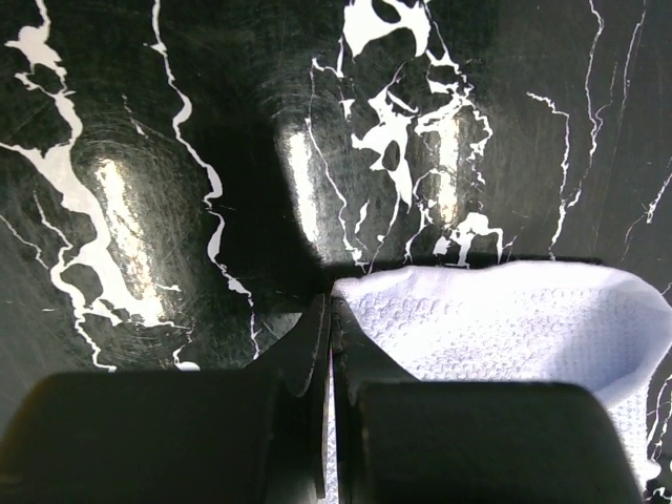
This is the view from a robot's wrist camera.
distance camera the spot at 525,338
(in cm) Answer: It's roughly 18.3 centimetres from the lens.
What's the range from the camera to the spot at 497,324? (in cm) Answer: 17.6 centimetres from the camera.
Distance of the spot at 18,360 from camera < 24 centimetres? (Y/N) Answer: Y.
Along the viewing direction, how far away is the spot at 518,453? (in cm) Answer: It's roughly 3.0 centimetres from the lens.
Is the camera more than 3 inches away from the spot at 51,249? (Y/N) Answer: Y.
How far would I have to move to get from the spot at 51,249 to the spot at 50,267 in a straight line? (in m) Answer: approx 0.006 metres
